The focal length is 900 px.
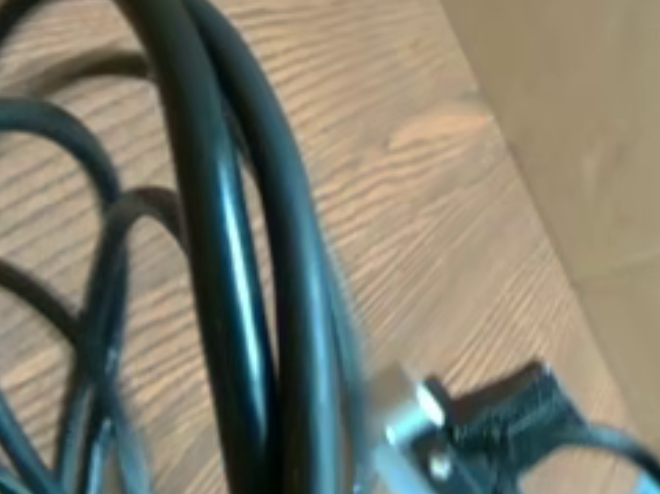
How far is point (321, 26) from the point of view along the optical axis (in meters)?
0.671

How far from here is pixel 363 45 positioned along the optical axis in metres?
0.719

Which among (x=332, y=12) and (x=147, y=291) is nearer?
(x=147, y=291)

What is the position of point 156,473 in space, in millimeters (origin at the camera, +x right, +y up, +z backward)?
(-77, -100, -394)

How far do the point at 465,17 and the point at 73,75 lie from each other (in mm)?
550

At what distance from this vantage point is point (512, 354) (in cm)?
75.4

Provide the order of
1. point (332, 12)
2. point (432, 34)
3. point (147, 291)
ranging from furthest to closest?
point (432, 34) → point (332, 12) → point (147, 291)

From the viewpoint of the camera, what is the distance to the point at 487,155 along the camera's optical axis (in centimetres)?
85.9

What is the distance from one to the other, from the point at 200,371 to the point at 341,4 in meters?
0.377

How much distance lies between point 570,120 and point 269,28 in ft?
1.297

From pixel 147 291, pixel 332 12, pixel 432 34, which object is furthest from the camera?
pixel 432 34

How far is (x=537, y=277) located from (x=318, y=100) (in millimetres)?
339

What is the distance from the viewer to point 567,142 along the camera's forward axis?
89.4 centimetres

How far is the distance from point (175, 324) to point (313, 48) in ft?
0.933

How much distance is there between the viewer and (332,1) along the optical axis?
0.698 metres

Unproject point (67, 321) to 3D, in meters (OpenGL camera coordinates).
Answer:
(-0.112, -0.032, -0.379)

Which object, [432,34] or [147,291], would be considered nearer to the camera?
[147,291]

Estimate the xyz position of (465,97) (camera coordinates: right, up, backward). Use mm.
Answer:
(128, 142, -861)

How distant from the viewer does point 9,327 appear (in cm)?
35.7

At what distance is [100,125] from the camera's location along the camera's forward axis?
0.438 meters

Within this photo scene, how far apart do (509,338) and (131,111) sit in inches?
16.49

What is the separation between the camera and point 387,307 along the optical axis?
2.001 ft
